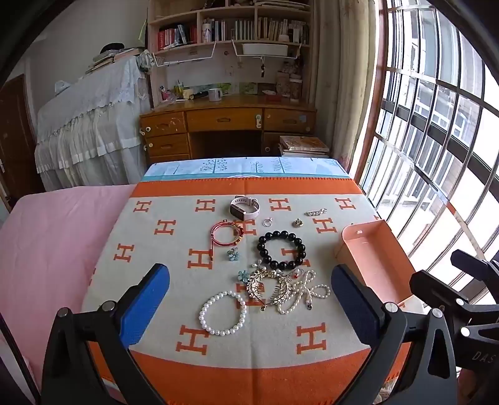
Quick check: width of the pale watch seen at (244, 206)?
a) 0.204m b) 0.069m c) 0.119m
b
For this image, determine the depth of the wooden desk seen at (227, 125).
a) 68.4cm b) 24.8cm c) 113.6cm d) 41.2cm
c
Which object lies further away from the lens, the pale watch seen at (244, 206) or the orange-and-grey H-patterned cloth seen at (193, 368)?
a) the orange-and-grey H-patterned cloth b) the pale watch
b
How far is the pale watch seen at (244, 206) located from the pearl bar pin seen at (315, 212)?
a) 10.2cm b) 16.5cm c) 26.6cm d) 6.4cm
b
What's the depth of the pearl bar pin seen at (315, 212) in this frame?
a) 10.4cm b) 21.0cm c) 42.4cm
c
